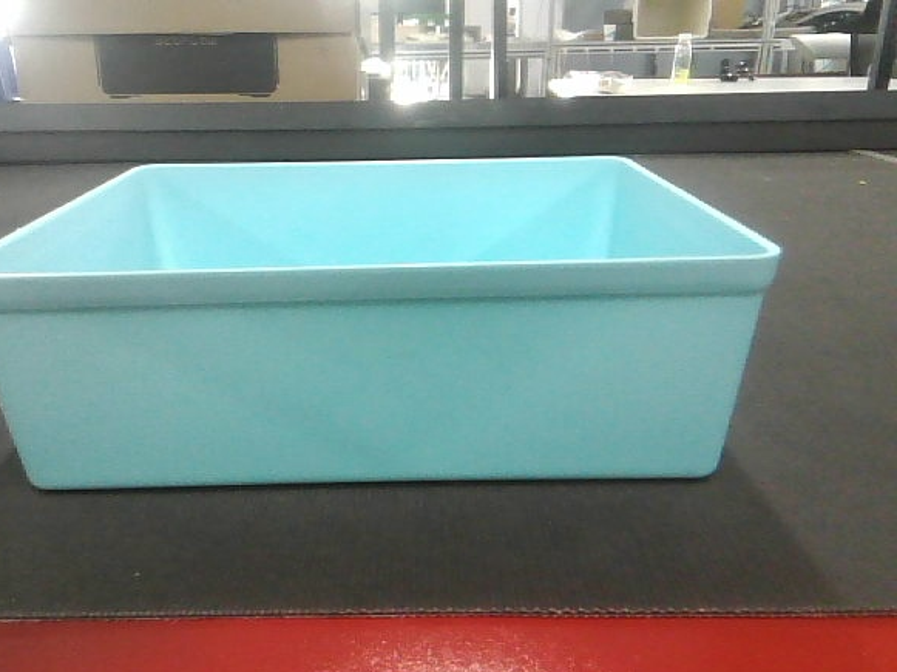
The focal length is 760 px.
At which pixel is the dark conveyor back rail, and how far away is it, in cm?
(740, 124), 104.1 cm
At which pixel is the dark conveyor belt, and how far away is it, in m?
(797, 516), 0.302 m
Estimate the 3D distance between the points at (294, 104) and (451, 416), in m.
0.871
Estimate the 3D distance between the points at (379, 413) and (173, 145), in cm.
91.8
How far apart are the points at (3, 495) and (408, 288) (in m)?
0.203
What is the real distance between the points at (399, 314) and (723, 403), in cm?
13.7
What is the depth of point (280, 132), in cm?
107.1
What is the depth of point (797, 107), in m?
1.025
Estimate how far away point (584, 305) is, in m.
0.290
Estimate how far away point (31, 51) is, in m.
1.072
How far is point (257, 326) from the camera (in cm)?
29.7
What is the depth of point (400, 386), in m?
0.308
